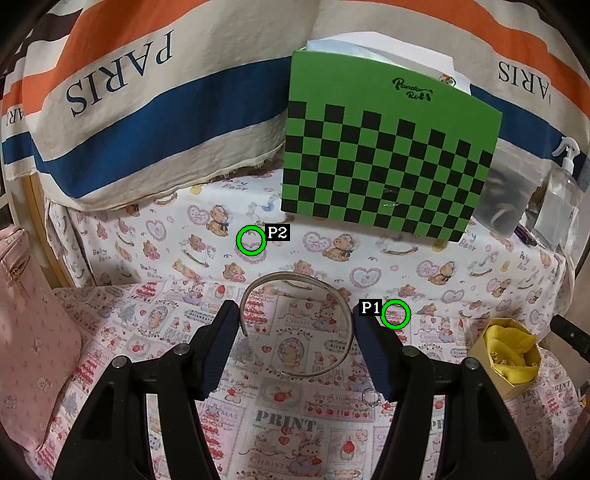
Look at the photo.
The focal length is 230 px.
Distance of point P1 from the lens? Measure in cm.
26.7 cm.
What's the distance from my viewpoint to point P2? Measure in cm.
24.2 cm.
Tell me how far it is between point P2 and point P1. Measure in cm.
20.5 cm.
